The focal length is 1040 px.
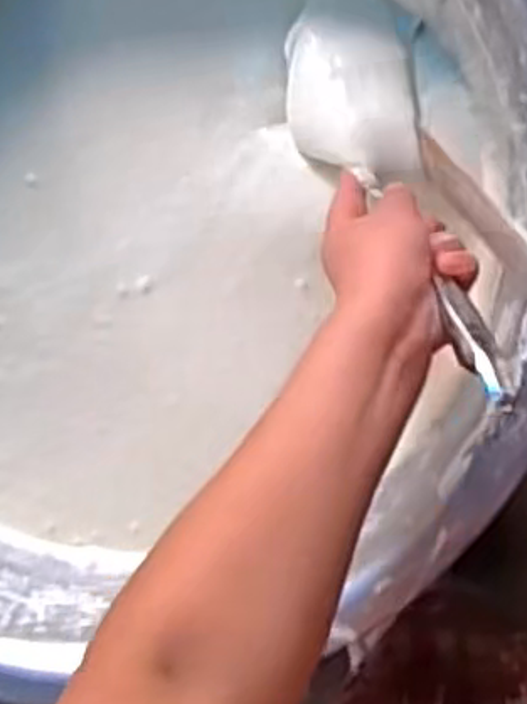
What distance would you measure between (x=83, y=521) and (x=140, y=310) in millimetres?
143

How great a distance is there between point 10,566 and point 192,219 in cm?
25.2

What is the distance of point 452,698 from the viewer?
2.271 feet

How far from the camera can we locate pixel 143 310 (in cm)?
68.0

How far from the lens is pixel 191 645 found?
0.414m

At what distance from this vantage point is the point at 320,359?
0.478 metres

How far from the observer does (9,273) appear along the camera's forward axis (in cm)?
70.0

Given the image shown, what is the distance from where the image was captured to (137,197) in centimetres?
67.9

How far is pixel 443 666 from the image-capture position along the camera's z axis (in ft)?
2.392

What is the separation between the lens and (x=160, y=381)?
0.680 metres

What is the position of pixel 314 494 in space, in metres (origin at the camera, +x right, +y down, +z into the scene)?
(0.021, 0.059, 0.452)

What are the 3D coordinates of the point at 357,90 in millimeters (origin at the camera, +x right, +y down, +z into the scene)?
(58, -162, 631)

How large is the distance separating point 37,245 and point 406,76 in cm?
26.6

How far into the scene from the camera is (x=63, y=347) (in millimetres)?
693

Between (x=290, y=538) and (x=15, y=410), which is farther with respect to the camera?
(x=15, y=410)

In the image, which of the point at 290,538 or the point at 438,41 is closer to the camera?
the point at 290,538

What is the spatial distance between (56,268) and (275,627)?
1.108 feet

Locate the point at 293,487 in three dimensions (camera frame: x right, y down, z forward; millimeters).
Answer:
(12, 56, 450)

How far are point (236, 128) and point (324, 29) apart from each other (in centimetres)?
8.6

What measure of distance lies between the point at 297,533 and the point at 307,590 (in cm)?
2.3
